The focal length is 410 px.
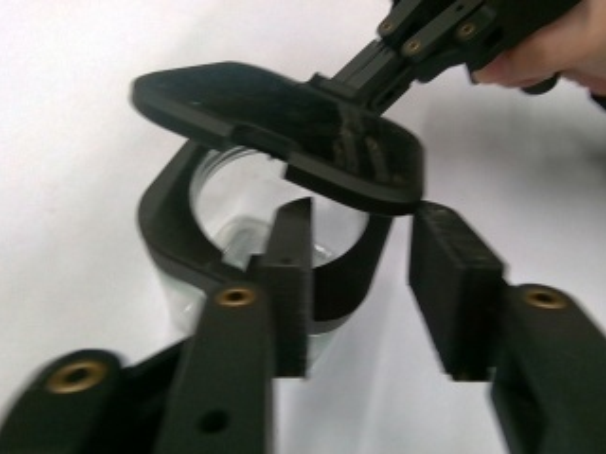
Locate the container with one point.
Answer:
(233,227)

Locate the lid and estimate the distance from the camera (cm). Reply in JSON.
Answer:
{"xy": [281, 133], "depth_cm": 11.8}

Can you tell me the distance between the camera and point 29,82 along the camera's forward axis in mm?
249

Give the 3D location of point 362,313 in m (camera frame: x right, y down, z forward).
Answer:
(0.030, 0.043, 0.206)

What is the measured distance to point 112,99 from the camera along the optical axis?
25.3cm

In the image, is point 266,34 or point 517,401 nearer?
point 517,401

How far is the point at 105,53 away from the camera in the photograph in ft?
0.895

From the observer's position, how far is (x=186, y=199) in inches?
5.00

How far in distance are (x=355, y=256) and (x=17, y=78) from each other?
0.242 meters

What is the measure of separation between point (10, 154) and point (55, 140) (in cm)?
2.2

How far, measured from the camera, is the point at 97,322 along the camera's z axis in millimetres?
182

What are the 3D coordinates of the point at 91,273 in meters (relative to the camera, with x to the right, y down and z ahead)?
(-0.098, 0.022, 0.194)

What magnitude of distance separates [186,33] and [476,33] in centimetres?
21.4

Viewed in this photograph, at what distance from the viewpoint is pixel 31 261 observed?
192 mm

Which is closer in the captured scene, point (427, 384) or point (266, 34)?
point (427, 384)

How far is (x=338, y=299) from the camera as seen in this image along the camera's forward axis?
0.104 meters

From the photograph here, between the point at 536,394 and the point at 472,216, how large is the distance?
0.209m

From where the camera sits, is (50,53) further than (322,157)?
Yes

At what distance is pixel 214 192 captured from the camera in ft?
0.756
